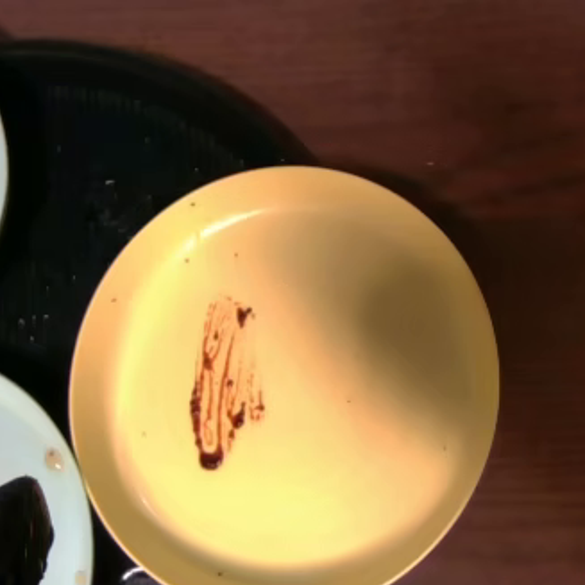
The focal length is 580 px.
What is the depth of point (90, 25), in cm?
32.6
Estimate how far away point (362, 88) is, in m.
0.309
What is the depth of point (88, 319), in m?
0.257
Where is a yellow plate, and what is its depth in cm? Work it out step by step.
Position in the image: (287, 369)
Edge pixels: (126, 550), (441, 235)
Size in the image = sqrt((441 - 126)^2 + (550 - 235)^2) = 445 px
Physical size ≈ 18.8 cm
Depth = focal length * physical size / size in the image = 580 * 18.8 / 445 = 24.5 cm
